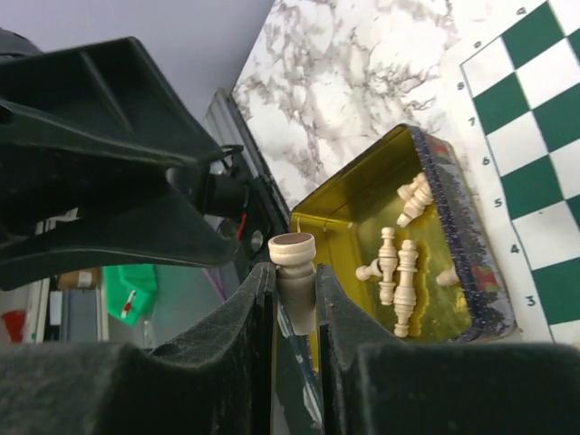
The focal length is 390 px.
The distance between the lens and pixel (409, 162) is 359 millimetres.
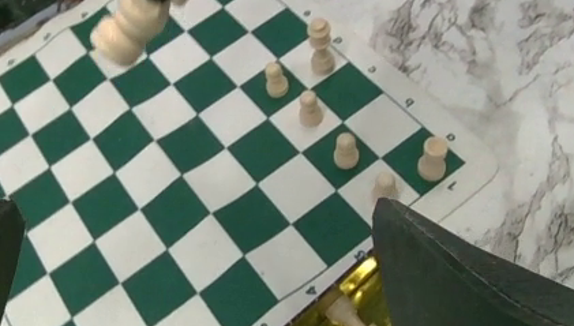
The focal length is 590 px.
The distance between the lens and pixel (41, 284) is 380 millimetres.
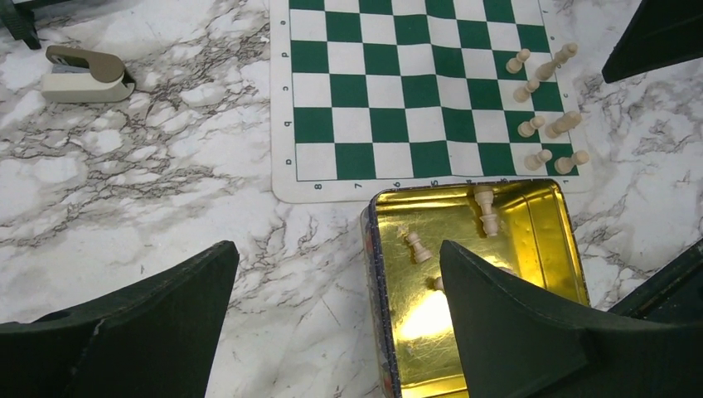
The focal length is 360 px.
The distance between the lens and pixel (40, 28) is 322 millimetres.
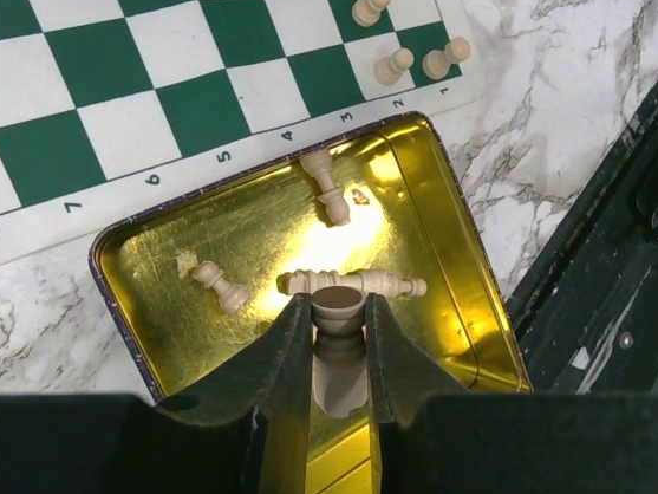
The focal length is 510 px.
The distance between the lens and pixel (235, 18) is 275 millimetres.
